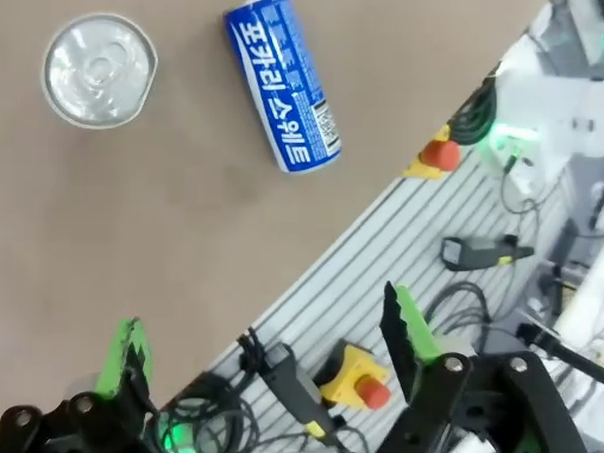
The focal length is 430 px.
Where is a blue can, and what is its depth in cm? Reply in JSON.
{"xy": [263, 27], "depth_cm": 28.6}
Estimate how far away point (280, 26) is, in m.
0.288
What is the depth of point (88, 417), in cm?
8.9
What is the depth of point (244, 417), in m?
0.547
